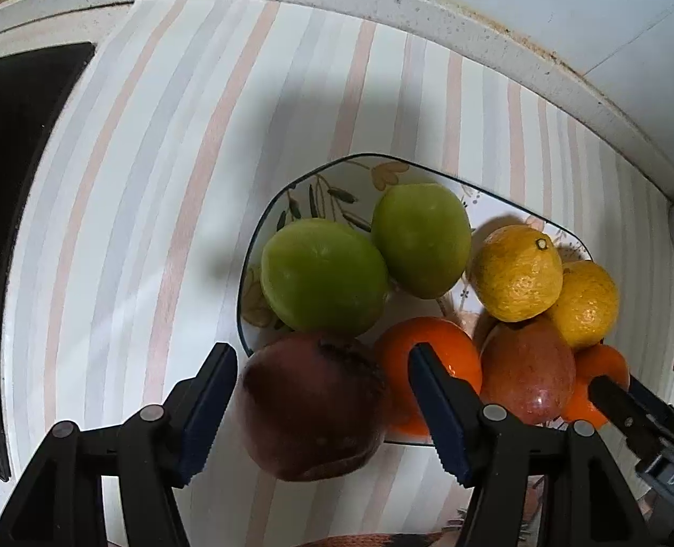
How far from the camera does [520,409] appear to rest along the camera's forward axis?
5.90 inches

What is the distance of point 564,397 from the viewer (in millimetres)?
149

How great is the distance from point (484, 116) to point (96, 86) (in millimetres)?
313

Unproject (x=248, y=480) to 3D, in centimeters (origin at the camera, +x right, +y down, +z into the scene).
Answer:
(-5.6, 13.6, 17.8)

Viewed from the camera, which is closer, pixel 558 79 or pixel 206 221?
pixel 206 221

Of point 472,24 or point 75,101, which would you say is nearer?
point 75,101

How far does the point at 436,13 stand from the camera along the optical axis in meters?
0.19

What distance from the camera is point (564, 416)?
0.566ft

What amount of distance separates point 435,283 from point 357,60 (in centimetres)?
17.6

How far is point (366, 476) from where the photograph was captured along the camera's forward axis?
0.627ft

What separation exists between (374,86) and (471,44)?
10.7 cm

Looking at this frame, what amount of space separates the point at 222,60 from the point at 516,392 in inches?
11.34

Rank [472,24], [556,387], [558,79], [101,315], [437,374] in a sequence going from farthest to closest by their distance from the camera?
[558,79]
[472,24]
[101,315]
[556,387]
[437,374]

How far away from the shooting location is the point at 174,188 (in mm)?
182

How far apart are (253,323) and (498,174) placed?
0.20 m

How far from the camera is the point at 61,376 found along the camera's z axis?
6.22 inches

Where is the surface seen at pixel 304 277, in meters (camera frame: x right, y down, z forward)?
(-0.013, 0.002, 0.134)

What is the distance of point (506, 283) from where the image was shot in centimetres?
16.2

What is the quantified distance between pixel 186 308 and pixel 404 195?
0.14m

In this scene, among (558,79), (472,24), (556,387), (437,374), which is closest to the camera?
(437,374)

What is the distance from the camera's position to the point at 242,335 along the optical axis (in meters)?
0.16

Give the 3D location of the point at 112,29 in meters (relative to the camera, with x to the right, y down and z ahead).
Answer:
(-0.195, -0.215, 0.175)

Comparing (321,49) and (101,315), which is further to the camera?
(321,49)
